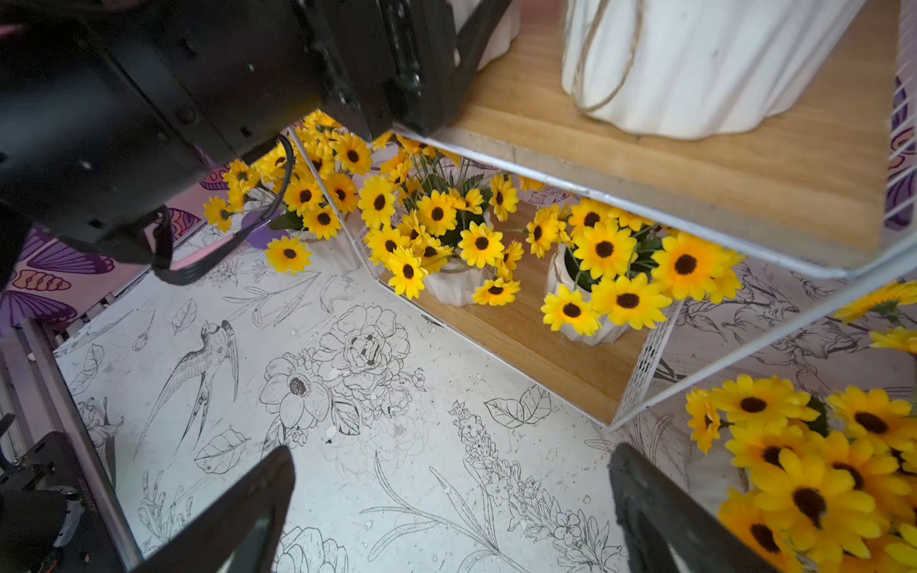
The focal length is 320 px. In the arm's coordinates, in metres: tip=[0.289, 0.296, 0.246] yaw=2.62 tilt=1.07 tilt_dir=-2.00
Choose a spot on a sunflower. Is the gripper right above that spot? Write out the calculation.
Sunflower: pixel (565, 309)
Spot straight below the gripper: (492, 499)
Offset right in the picture ≈ 0.062 m
Offset up in the picture ≈ 0.098 m
Picture right, in the arm's axes = (cos(yaw), sin(yaw)) = (cos(2.62), sin(2.62)) = (-0.867, 0.498)
Picture up, in the arm's axes = (-sin(yaw), cos(yaw)) = (-0.498, -0.867)
Move = offset right × picture right + offset up × picture up = 0.062 × (-0.867, 0.498) + 0.098 × (-0.498, -0.867) = (-0.103, -0.054) m
New position = tip + move = (0.289, 0.296) + (-0.103, -0.054) = (0.186, 0.242) m
Length of the move = √((-0.103)² + (-0.054)²) = 0.116 m
Lined up (within 0.02 m)? 0.116 ≥ 0.02, so no
